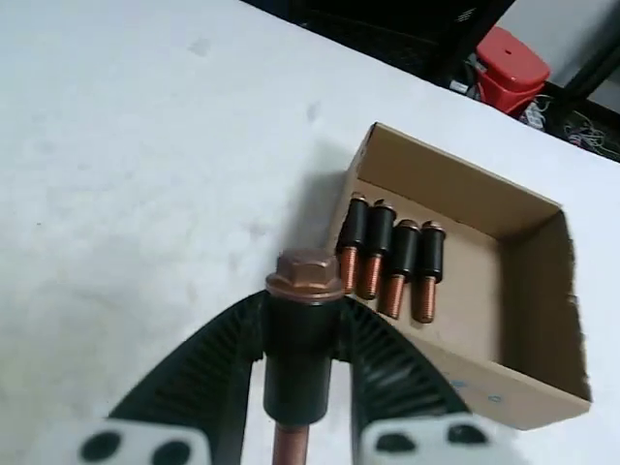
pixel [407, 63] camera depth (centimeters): 67.3
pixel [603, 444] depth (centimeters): 26.8
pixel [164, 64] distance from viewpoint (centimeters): 34.0
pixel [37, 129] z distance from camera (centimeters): 26.9
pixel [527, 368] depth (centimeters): 27.5
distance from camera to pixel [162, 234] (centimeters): 25.4
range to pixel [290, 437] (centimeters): 13.1
